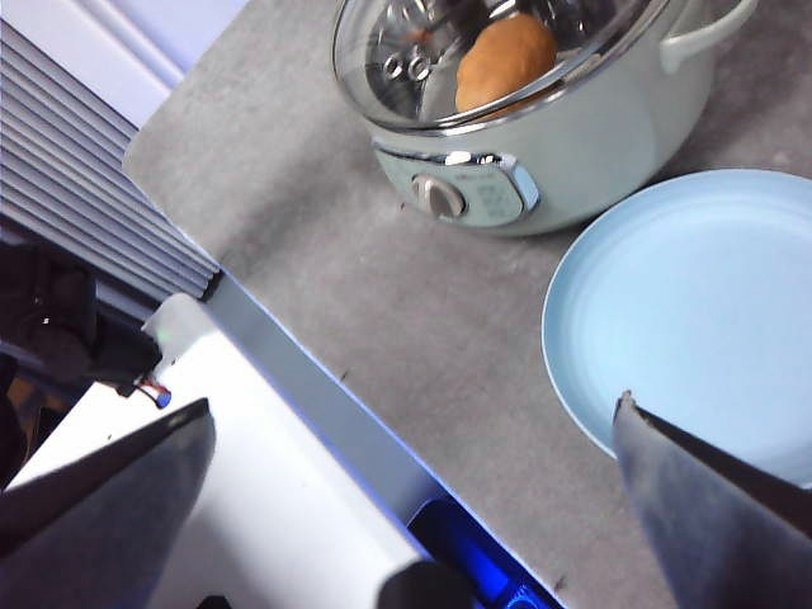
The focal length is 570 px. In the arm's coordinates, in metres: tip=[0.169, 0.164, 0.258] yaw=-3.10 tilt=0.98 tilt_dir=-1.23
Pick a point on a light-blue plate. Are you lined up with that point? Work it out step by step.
Light-blue plate: pixel (678, 303)
Going straight down, the gripper lands at: (585, 556)
Error right in the picture ~ 0.081 m
Error up in the picture ~ 0.141 m
Picture right, in the arm's axes = (cos(yaw), sin(yaw)) = (cos(-3.10), sin(-3.10)) = (-0.999, -0.042)
Picture up, in the arm's axes = (-sin(yaw), cos(yaw)) = (0.042, -0.999)
Move = error right * picture right + error up * picture up = 0.081 * (-0.999, -0.042) + 0.141 * (0.042, -0.999) = (-0.075, -0.144) m
New position = tip + move = (0.169, 0.164) + (-0.075, -0.144) = (0.094, 0.020) m
Length of the move = sqrt((-0.075)**2 + (-0.144)**2) = 0.162 m
Lined up (within 0.02 m)? 0.162 >= 0.02, so no
